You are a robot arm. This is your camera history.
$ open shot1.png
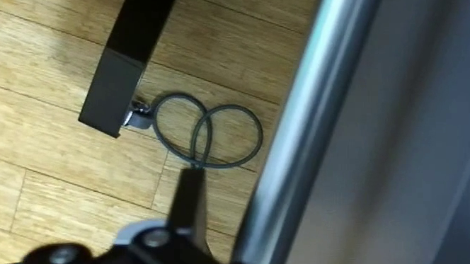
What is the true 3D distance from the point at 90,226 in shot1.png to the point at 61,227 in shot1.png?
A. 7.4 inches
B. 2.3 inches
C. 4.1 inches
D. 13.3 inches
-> B
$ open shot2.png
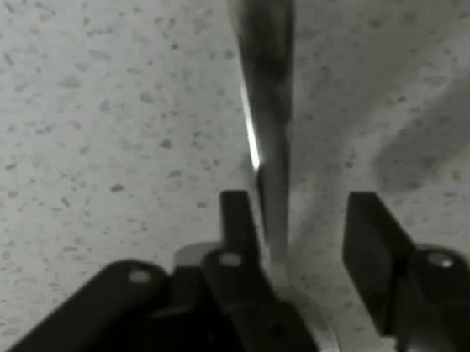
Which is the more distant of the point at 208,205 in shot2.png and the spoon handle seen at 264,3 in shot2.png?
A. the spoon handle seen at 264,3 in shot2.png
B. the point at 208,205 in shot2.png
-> B
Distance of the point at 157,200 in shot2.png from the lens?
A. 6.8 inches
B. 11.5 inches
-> A
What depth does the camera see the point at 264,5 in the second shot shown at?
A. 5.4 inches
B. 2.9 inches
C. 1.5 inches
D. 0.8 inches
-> A
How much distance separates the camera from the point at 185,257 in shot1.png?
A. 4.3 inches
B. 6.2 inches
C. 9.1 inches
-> A
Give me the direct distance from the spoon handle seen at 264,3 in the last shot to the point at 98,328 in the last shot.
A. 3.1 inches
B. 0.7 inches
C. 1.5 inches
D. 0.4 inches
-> A
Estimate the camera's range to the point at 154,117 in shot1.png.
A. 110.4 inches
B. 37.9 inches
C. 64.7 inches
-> B
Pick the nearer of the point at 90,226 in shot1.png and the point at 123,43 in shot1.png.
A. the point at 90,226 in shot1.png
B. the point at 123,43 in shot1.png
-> B
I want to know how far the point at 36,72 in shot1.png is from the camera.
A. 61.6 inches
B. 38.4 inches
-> B
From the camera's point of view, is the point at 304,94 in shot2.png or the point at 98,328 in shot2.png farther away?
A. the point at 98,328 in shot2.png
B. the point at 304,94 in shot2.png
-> B
